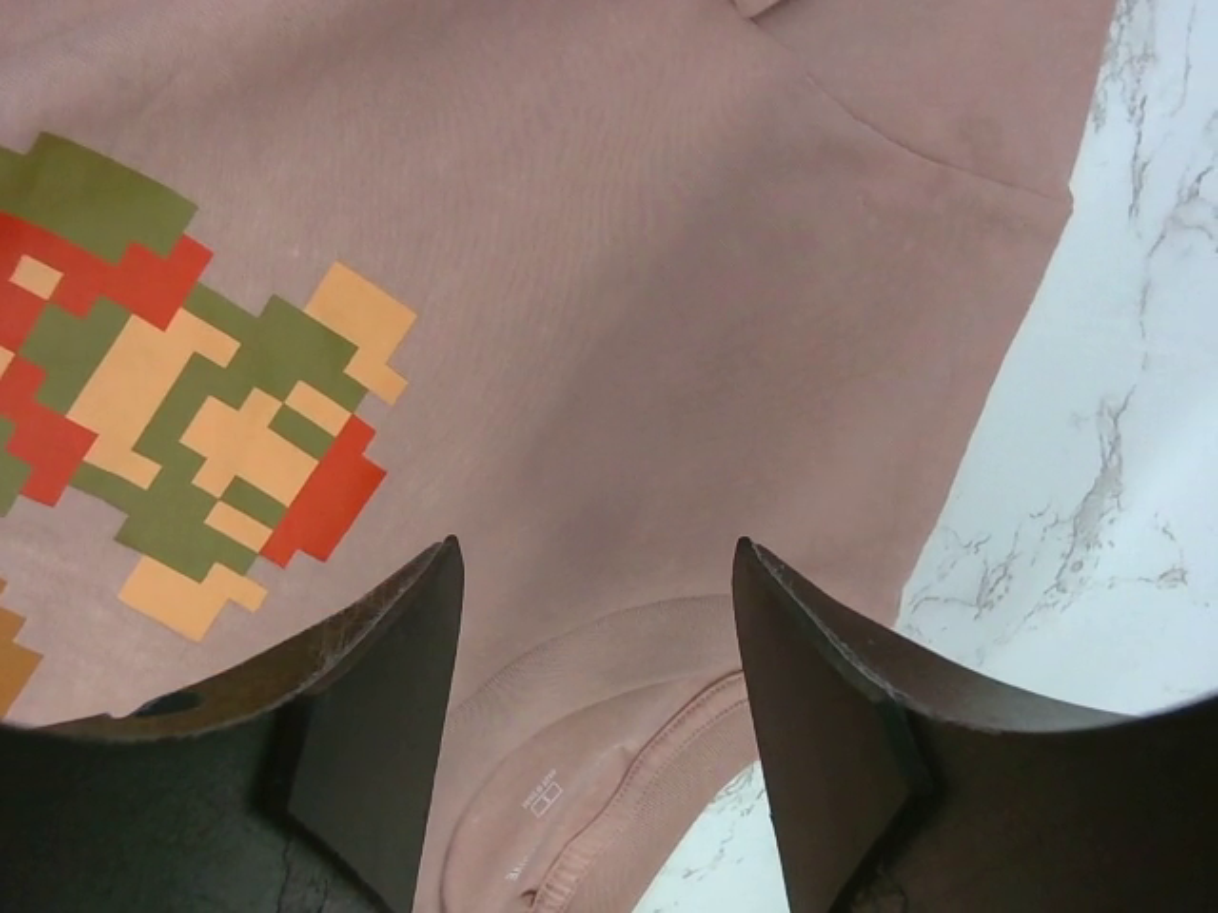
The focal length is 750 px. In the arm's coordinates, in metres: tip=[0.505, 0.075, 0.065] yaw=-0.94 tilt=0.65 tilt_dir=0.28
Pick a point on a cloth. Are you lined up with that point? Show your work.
Cloth: at (691, 265)
Spot straight below the gripper: (550, 492)
Offset right in the picture ≈ 0.037 m
Offset up in the picture ≈ 0.057 m
Picture right, in the arm's axes = (cos(yaw), sin(yaw)) = (cos(-0.94), sin(-0.94)) = (0.590, -0.808)
Picture up, in the arm's axes = (-sin(yaw), cos(yaw)) = (0.808, 0.590)
Move = offset right × picture right + offset up × picture up = 0.037 × (0.590, -0.808) + 0.057 × (0.808, 0.590) = (0.068, 0.004) m
Target = tip + move = (0.505, 0.075) + (0.068, 0.004) = (0.573, 0.079) m
Length of the move = √(0.068² + 0.004²) = 0.068 m
Lined up (within 0.02 m)? 0.068 ≥ 0.02, so no
